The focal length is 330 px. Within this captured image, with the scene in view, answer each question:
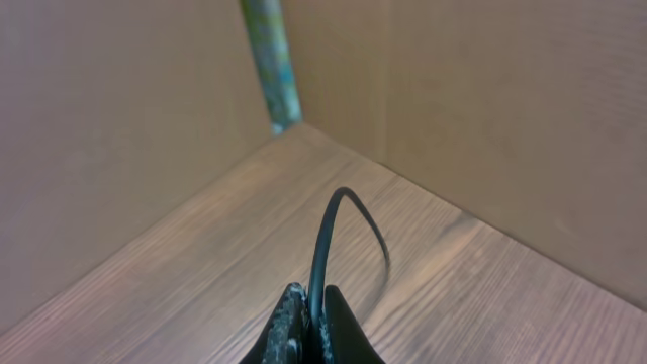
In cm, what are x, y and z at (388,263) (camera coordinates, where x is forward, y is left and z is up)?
(47.1, -9.8, -11.9)

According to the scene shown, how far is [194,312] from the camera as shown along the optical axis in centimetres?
45.8

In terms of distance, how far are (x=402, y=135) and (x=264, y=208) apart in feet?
0.853

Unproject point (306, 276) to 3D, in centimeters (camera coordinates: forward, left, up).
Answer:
(47.4, 2.0, -13.9)

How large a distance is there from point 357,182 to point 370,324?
0.240 meters

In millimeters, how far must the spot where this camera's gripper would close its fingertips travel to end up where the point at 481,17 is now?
348

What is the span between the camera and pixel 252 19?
0.527m

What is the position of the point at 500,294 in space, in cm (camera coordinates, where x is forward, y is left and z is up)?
(42.2, -23.4, -14.8)

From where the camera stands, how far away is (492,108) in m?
0.383

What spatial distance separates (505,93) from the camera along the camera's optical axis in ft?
1.183

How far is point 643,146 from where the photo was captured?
301 mm

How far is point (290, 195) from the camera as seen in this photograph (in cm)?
57.8

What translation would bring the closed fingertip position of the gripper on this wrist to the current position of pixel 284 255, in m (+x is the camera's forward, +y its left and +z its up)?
(0.406, 0.055, -0.079)

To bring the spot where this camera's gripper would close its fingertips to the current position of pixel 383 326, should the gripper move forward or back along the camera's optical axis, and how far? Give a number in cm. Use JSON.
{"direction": "forward", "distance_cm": 32.1}

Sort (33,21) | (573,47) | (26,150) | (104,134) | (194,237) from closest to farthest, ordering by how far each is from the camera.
(573,47), (33,21), (26,150), (104,134), (194,237)

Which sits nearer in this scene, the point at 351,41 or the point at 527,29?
the point at 527,29

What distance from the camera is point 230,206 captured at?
0.577 m

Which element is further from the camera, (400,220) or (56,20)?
(400,220)

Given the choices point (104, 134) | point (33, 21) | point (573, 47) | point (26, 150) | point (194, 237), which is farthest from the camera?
point (194, 237)

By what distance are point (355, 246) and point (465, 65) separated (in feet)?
0.937

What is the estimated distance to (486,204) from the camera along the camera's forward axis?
480mm

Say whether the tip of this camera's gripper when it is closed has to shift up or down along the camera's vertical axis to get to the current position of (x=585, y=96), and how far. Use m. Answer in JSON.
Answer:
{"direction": "up", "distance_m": 0.115}

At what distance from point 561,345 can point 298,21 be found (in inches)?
22.33

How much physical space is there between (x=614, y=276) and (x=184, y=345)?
55.3cm

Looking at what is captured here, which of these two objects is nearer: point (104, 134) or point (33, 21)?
point (33, 21)

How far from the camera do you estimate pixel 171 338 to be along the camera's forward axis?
0.439m

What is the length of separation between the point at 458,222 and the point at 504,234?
0.068 metres
